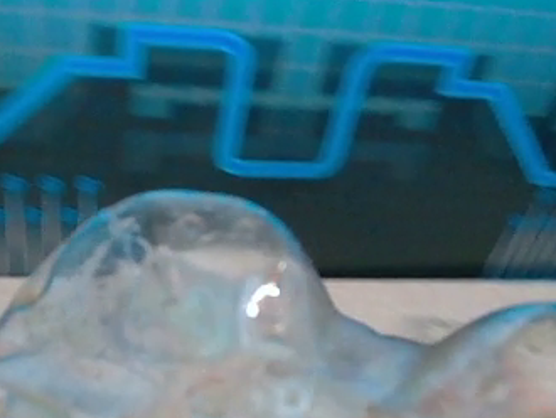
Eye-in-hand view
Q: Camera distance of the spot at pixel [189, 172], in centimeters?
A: 67.1cm.
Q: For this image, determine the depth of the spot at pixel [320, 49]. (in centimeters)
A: 62.5cm.
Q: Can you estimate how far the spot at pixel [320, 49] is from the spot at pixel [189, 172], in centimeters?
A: 17.6cm.
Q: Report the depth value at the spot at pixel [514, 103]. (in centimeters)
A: 71.7cm.
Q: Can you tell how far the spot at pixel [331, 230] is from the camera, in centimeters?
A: 76.7cm.
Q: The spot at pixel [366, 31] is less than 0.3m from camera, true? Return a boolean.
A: False
